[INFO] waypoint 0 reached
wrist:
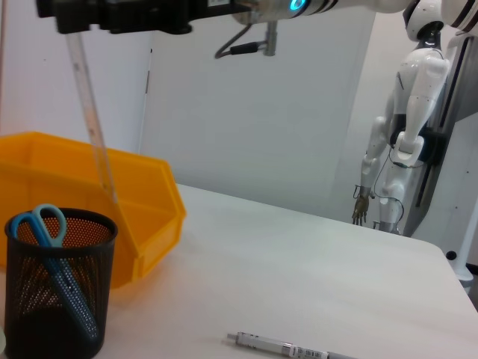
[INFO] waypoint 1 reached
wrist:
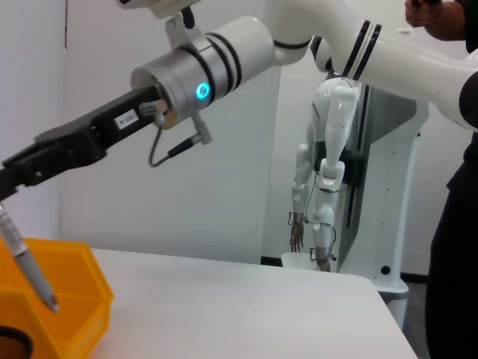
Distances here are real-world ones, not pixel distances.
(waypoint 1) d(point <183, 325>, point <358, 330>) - 24.1 cm.
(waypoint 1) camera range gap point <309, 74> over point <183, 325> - 210.7 cm.
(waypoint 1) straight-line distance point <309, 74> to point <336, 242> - 105.8 cm.
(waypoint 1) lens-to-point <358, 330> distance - 63.2 cm.
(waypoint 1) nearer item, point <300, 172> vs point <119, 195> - Point <119, 195>.
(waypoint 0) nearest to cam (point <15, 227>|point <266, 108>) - Point <15, 227>.
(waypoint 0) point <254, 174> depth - 92.6 cm.
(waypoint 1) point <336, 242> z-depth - 220.6 cm.
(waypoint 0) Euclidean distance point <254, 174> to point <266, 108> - 13.5 cm.
